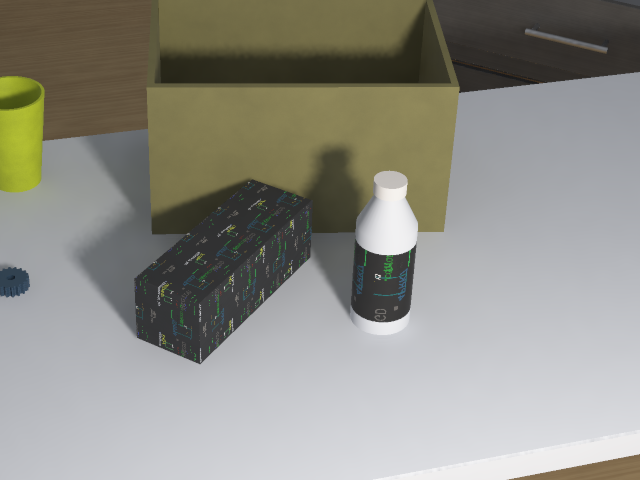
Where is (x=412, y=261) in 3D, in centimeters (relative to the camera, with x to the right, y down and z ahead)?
(8.4, 2.0, 128.9)

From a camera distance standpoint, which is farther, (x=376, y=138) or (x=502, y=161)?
(x=502, y=161)

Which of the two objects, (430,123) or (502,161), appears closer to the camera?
(430,123)

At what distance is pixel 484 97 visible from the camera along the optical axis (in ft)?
5.575

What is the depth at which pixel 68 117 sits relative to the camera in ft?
9.893

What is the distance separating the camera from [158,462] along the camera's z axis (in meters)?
1.172

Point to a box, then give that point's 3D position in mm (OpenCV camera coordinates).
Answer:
[223,270], at (-87, 28, 1276)

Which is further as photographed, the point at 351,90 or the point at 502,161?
the point at 502,161

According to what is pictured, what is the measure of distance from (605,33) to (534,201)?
82.7cm

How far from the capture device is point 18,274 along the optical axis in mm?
1356

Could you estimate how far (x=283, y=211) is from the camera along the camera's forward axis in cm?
135.8

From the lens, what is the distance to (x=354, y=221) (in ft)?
4.750

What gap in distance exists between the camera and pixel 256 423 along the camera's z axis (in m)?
1.215

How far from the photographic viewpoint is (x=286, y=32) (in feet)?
5.029

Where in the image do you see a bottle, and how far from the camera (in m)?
[384, 258], 1.270 m

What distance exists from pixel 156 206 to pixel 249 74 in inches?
8.71

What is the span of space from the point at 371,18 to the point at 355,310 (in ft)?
1.217

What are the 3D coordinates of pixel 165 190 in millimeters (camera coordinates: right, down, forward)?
(-154, -49, 1410)

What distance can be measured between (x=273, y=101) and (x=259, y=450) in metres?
0.354
